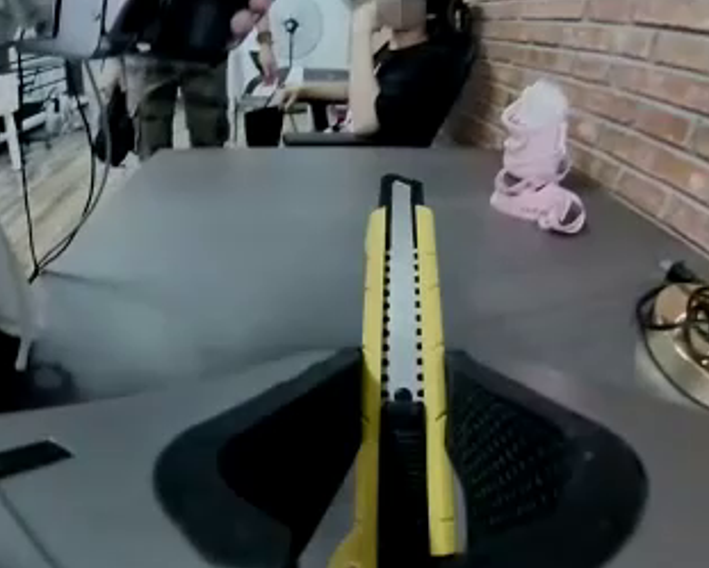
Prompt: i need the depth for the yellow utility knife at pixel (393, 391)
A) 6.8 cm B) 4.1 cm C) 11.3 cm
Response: C

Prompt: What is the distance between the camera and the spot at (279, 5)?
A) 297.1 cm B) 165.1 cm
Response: A

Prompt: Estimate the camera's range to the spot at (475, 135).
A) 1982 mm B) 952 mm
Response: B

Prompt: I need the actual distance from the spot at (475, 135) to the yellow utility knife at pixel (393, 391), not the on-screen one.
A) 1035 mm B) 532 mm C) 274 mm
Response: A

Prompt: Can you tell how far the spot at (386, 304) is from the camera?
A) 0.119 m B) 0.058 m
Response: A

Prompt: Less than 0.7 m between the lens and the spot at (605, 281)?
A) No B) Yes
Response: B

